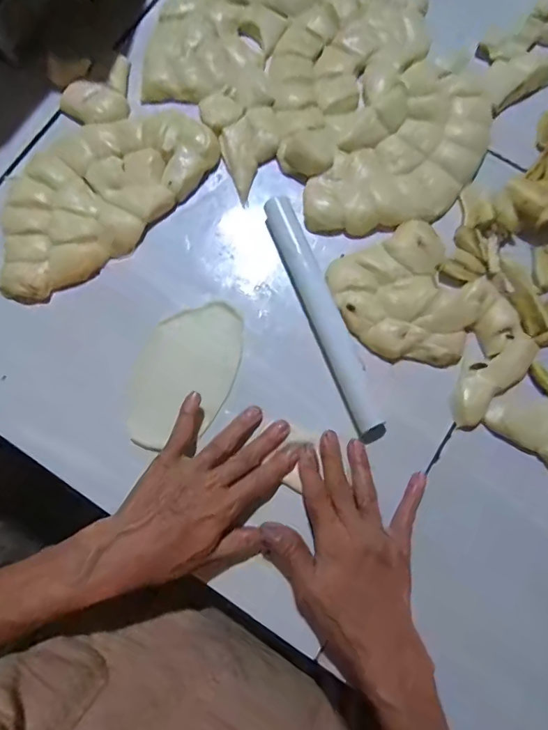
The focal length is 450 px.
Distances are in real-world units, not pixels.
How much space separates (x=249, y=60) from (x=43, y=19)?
20.5 cm

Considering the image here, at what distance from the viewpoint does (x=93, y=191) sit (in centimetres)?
43.5

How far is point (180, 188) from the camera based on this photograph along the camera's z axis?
437 mm

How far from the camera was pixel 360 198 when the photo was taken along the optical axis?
1.423ft

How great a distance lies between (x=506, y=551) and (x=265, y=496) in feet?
1.217

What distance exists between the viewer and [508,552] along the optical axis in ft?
1.846

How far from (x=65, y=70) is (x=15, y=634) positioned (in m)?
0.543

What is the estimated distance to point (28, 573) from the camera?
309mm

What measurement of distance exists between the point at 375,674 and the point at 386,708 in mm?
23

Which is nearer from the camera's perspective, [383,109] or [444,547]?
[383,109]

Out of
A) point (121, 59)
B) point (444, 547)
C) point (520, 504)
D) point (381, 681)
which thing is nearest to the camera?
point (381, 681)

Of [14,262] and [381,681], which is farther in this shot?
[14,262]

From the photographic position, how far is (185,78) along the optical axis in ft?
1.493

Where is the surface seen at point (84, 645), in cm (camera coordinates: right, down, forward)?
(-14.4, 21.2, 33.8)

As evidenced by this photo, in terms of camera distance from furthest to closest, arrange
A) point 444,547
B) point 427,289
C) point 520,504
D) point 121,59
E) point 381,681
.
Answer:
point 444,547, point 520,504, point 121,59, point 427,289, point 381,681

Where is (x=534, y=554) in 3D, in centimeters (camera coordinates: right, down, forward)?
(31.2, 22.7, 53.5)

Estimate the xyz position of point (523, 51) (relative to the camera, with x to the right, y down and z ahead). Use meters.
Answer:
(0.255, -0.321, 0.457)

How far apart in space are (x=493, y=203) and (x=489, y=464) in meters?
0.364

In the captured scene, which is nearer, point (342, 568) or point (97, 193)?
point (342, 568)

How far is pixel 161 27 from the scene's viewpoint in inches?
18.45

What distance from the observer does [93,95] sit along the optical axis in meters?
0.456

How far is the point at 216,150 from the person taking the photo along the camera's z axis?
444mm

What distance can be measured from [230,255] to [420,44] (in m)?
0.297
